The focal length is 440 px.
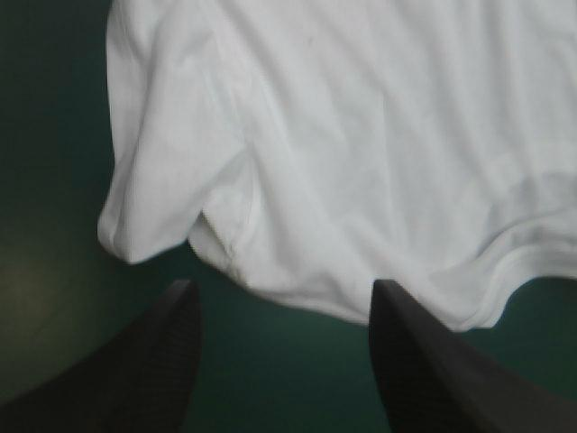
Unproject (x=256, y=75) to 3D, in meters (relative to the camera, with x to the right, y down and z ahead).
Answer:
(-0.020, -0.083, 0.310)

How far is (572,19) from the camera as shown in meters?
0.35

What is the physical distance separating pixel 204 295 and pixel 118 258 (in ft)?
0.20

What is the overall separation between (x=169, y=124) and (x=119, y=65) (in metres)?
0.06

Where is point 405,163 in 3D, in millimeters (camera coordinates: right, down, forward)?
(87, -22, 322)

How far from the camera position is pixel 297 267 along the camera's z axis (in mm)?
303

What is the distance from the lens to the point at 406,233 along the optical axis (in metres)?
0.32

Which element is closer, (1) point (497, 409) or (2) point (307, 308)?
(1) point (497, 409)

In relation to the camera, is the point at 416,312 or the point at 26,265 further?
the point at 26,265

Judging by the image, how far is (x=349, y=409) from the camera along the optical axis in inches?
12.14

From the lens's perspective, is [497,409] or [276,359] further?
[276,359]

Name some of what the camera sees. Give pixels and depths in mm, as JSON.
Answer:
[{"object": "sleeve", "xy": [152, 198], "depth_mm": 257}]

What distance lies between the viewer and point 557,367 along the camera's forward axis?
0.33 meters

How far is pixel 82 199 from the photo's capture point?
28.8cm

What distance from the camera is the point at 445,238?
0.32 metres

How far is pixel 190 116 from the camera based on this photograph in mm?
280

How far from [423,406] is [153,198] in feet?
0.67

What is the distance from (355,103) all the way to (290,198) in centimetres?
8.3
